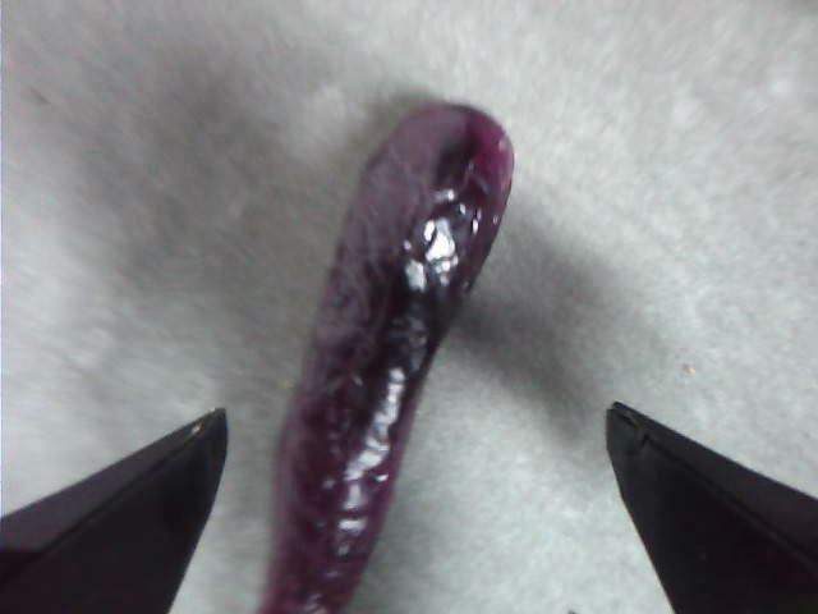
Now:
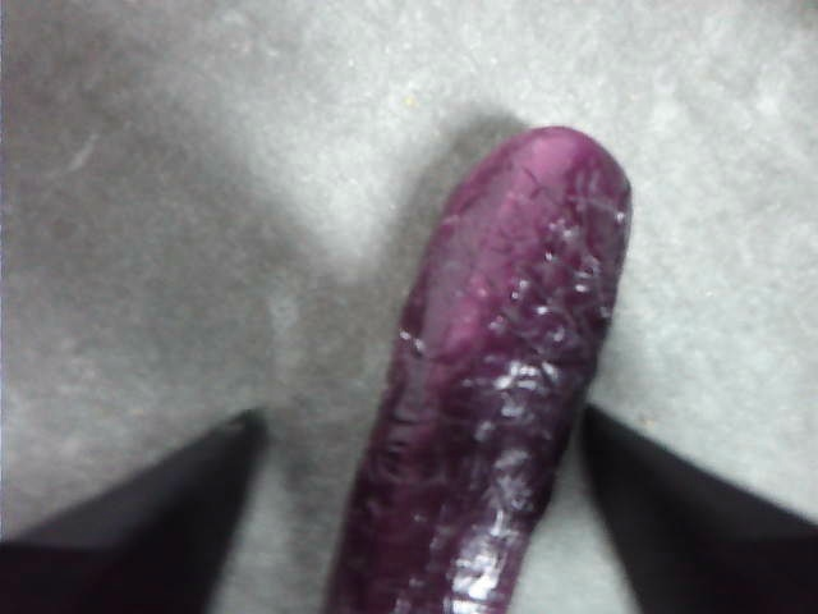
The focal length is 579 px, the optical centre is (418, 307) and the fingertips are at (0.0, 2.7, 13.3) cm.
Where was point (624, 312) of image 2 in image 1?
[661, 280]
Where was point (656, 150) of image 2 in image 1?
[678, 140]
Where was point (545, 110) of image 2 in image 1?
[577, 122]
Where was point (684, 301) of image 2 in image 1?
[716, 265]
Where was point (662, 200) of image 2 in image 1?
[688, 182]
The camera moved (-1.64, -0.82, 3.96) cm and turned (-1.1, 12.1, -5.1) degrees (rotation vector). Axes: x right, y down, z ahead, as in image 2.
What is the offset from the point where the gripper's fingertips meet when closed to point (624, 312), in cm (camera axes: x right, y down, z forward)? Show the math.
Same point in image 1: (661, 280)
Lens distortion: small
Corrected for the turn = (661, 280) rotated by (1.1, -12.1, 5.1) degrees = (529, 286)
Parallax in x = 529 - 624 = -95 px
Pixels from centre = 529 - 418 = 111 px
Depth = (focal length * move right - pixels from centre * move ahead) / parallax = (579 * (-1.64) - 111 * 3.96) / (-95) = (-949.56 - 439.56) / (-95) = -1389.12 / (-95) = 14.6 cm
Right of the camera = (x - centre x) * depth / focal length = (624 - 418) * 14.6 / 579 = 5.2 cm
Down from the camera = (y - centre y) * depth / focal length = (312 - 307) * 14.6 / 579 = 0.1 cm
Offset = (right, down, depth) - fingertips = (5.2, 0.1, 14.6) - (0.0, 2.7, 13.3) = (5.2, -2.6, 1.3) cm
Between the fingers? no
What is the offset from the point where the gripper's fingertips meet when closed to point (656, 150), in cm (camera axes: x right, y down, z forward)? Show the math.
Same point in image 1: (678, 140)
Lens distortion: small
Corrected for the turn = (678, 140) rotated by (1.1, -12.1, 5.1) degrees = (556, 157)
Parallax in x = 556 - 656 = -100 px
Pixels from centre = 556 - 418 = 138 px
Depth = (focal length * move right - pixels from centre * move ahead) / parallax = (579 * (-1.64) - 138 * 3.96) / (-100) = (-949.56 - 546.48) / (-100) = -1496.04 / (-100) = 15.0 cm
Right of the camera = (x - centre x) * depth / focal length = (656 - 418) * 15.0 / 579 = 6.2 cm
Down from the camera = (y - centre y) * depth / focal length = (150 - 307) * 15.0 / 579 = -4.1 cm
Offset = (right, down, depth) - fingertips = (6.2, -4.1, 15.0) - (0.0, 2.7, 13.3) = (6.2, -6.8, 1.7) cm
Between the fingers? no
